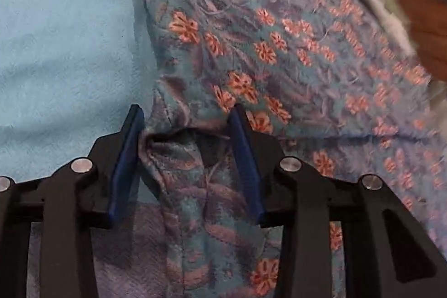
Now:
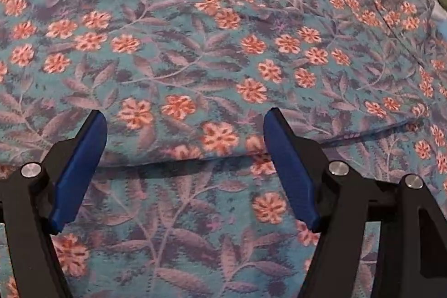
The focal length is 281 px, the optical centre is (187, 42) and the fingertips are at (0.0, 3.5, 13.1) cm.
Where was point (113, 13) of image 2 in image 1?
[312, 26]
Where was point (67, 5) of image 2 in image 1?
[283, 6]
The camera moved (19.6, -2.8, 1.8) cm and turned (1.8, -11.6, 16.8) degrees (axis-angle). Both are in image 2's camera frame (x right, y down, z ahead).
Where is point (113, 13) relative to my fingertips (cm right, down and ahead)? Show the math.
Same point in image 1: (312, 26)
Lens distortion: large, but it has little effect on this depth
Without the rotation = (312, 26) rotated by (-1.8, 11.6, -16.8) degrees = (376, -15)
Parallax in x = 376 - 113 = 263 px
Pixels from centre = 376 - 187 = 189 px
Depth = (focal length · move right - pixels from centre · move ahead) / parallax = (281 · 19.6 - 189 · 1.8) / 263 = (5507.6 - 340.2) / 263 = 5167.4 / 263 = 19.6 cm
Right of the camera ≈ -5.4 cm
Down from the camera ≈ -2.1 cm
Offset = (right, down, depth) - fingertips = (-5.4, -2.1, 19.6) - (0.0, 3.5, 13.1) = (-5.4, -5.6, 6.5) cm
Would the fingertips close on that exact spot? no
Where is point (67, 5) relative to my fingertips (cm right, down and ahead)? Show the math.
Same point in image 1: (283, 6)
Lens distortion: large, but it has little effect on this depth
Without the rotation = (283, 6) rotated by (-1.8, 11.6, -16.8) degrees = (335, -25)
Parallax in x = 335 - 67 = 268 px
Pixels from centre = 335 - 187 = 148 px
Depth = (focal length · move right - pixels from centre · move ahead) / parallax = (281 · 19.6 - 148 · 1.8) / 268 = (5507.6 - 266.4) / 268 = 5241.2 / 268 = 19.6 cm
Right of the camera ≈ -9.0 cm
Down from the camera ≈ -2.8 cm
Offset = (right, down, depth) - fingertips = (-9.0, -2.8, 19.6) - (0.0, 3.5, 13.1) = (-9.0, -6.3, 6.5) cm
Would the fingertips close on that exact spot? no
